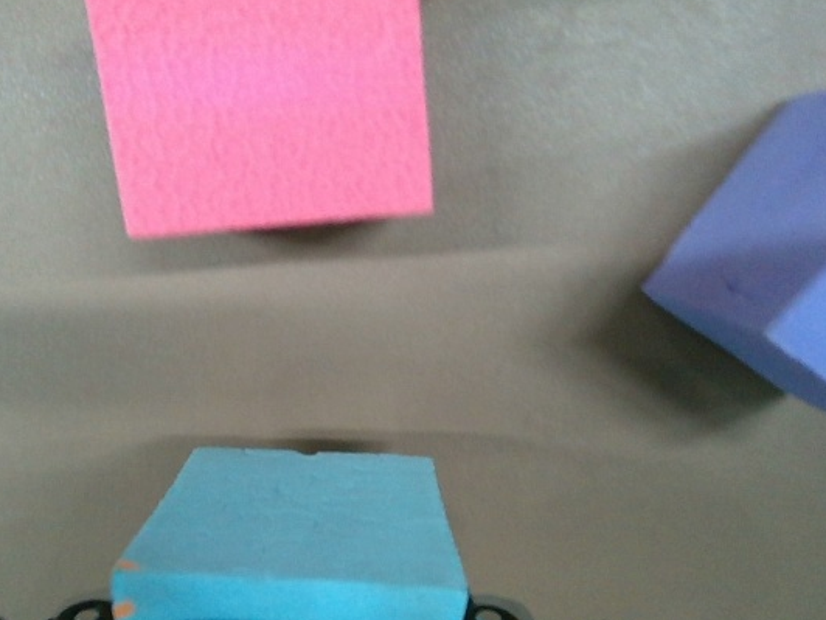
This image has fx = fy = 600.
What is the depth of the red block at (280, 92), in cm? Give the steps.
True span ≈ 5.7 cm
Edge pixels: (104, 105), (424, 83)
Apparent span = sqrt((424 - 104)^2 + (105 - 83)^2) = 321 px
Depth = focal length * true span / apparent span = 600 * 5.7 / 321 = 10.7 cm
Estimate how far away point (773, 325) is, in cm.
11.6
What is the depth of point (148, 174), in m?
0.11
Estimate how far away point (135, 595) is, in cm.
10.2
